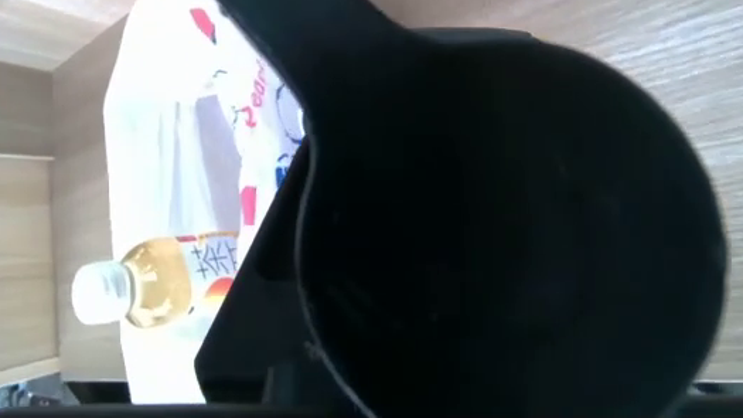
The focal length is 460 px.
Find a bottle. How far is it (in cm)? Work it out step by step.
Pixel: (169, 278)
Edge pixels: (151, 240), (159, 325)
Size in the image = √((159 - 151)² + (325 - 240)²) = 85 px
Real size ≈ 5.8 cm
Distance from the camera = focal length · real size / size in the image = 460 · 5.8 / 85 = 31.4 cm
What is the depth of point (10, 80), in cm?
67.2
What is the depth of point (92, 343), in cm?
60.7
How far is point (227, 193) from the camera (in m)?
0.443
